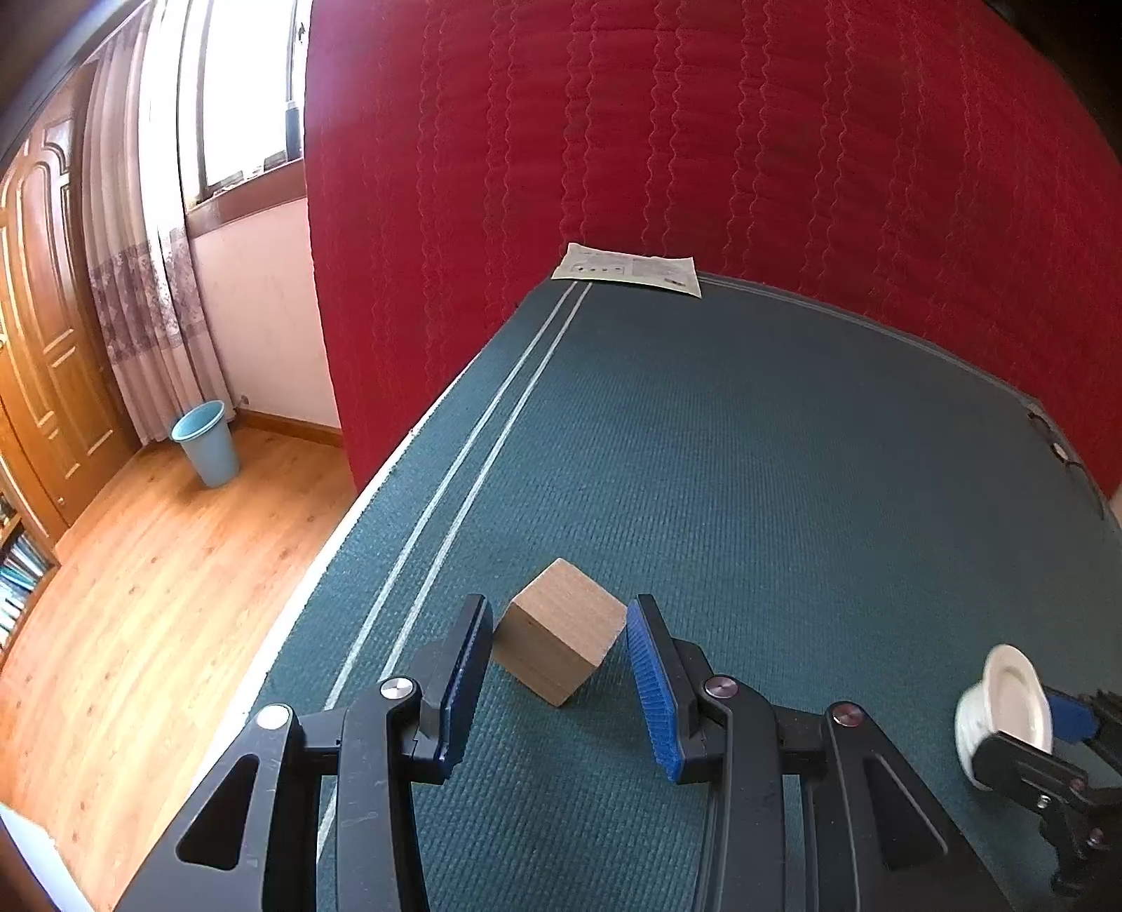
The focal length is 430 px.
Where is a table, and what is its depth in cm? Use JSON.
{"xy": [773, 455], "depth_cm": 21.0}
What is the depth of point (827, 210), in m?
0.352
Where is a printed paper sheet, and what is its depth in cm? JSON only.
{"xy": [628, 266], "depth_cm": 39.7}
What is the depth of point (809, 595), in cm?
15.0
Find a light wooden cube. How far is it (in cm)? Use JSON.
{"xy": [557, 631], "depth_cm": 11.3}
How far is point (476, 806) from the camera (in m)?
0.098
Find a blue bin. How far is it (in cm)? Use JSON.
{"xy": [207, 442], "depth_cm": 105.3}
